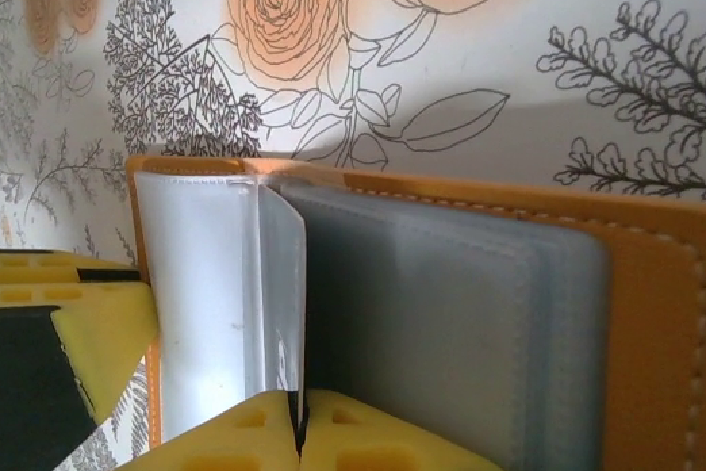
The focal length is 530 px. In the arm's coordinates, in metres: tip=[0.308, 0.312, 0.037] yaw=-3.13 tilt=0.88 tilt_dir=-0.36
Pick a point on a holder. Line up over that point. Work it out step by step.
Holder: at (655, 340)
Going straight down, the gripper lands at: (383, 376)
Offset right in the image ≈ 0.049 m
Offset up in the image ≈ 0.025 m
Image right, in the arm's axes = (cos(yaw), sin(yaw)) = (cos(-3.13), sin(-3.13)) = (-1.000, -0.012)
Image up, in the arm's axes = (-sin(yaw), cos(yaw)) = (0.012, -1.000)
Move = offset right × image right + offset up × image up = 0.049 × (-1.000, -0.012) + 0.025 × (0.012, -1.000) = (-0.049, -0.026) m
Target = tip + move = (0.308, 0.312) + (-0.049, -0.026) = (0.259, 0.286) m
Length of the move = √((-0.049)² + (-0.026)²) = 0.055 m
Lined up before moving (within 0.02 m)? 0.055 ≥ 0.02, so no
